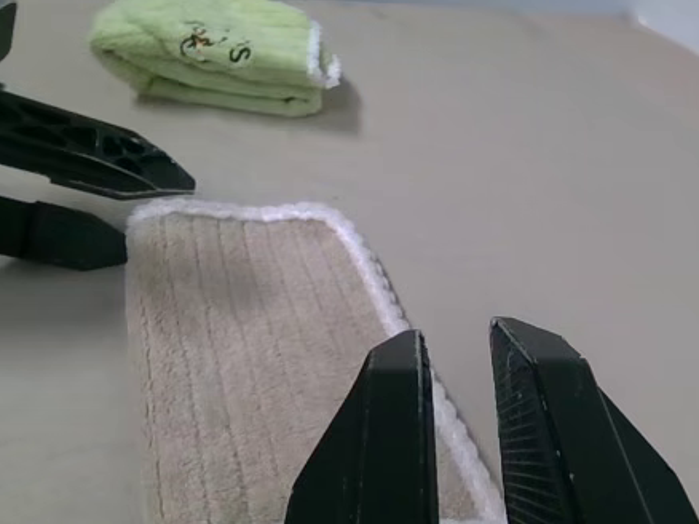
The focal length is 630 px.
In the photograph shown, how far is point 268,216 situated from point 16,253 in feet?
0.386

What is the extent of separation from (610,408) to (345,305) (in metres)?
0.218

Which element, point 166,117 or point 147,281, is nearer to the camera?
point 147,281

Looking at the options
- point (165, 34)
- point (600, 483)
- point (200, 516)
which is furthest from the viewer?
point (165, 34)

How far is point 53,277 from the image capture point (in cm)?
28.5

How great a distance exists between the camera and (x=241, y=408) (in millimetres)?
232

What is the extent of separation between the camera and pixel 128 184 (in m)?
0.252

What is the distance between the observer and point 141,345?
25.6 centimetres

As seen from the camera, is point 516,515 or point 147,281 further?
point 147,281

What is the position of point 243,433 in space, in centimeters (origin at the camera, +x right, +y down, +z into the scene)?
(-3.7, 6.1, 22.3)

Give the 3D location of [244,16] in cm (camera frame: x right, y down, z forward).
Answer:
(-7.5, -17.8, 47.8)

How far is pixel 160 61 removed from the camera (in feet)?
1.419

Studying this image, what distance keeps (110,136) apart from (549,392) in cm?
22.4

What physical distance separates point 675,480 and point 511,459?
2.2 cm

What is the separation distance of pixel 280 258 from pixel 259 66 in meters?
0.174

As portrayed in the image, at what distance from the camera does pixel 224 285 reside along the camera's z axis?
288 mm

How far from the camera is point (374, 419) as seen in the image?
70 mm

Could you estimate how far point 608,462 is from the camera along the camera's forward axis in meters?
0.062

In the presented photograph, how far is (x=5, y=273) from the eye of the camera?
28.4 cm

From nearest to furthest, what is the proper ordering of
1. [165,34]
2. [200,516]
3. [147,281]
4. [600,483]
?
[600,483] → [200,516] → [147,281] → [165,34]

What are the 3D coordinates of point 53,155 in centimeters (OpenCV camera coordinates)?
(-10.6, -3.8, 23.8)

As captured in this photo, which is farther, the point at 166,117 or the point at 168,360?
the point at 166,117

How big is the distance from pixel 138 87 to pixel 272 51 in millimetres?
98
